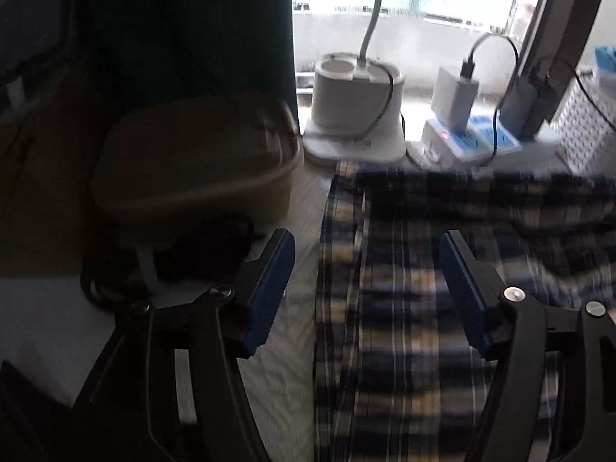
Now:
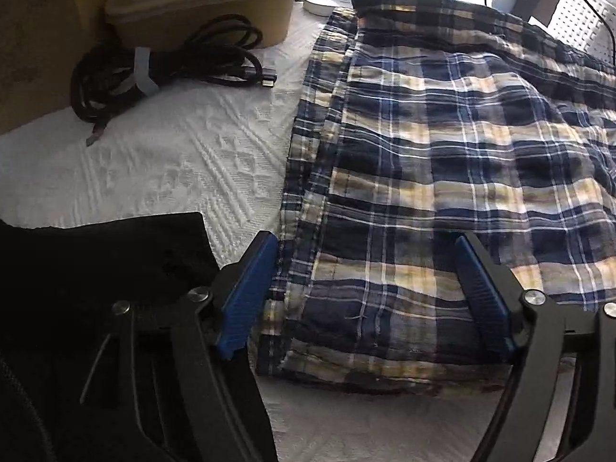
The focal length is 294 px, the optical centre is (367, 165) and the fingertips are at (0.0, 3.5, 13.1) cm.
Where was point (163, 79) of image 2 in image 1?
[170, 274]
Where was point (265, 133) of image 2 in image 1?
[287, 346]
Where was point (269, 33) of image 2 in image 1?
[272, 215]
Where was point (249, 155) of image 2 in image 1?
[277, 370]
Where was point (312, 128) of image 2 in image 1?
[332, 352]
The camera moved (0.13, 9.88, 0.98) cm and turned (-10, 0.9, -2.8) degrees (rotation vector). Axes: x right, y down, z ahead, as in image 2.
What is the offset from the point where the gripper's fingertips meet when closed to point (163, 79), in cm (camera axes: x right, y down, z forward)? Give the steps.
In image 1: (170, 274)
Lens distortion: too large to triangulate
Depth by eye ≈ 16.0 cm
Right of the camera ≈ -14.0 cm
Down from the camera ≈ -5.9 cm
From the fingertips = (right, down, depth) − fingertips = (-14.0, -5.9, 16.0) − (0.0, 3.5, 13.1) = (-14.0, -9.4, 2.9) cm
Would closing now pinch that exact spot? no
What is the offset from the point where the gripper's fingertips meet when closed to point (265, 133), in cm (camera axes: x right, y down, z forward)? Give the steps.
In image 1: (287, 346)
Lens distortion: too large to triangulate
Depth by eye ≈ 15.6 cm
Right of the camera ≈ -5.7 cm
Down from the camera ≈ -1.8 cm
From the fingertips = (right, down, depth) − fingertips = (-5.7, -1.8, 15.6) − (0.0, 3.5, 13.1) = (-5.7, -5.3, 2.5) cm
Would closing now pinch that exact spot? no
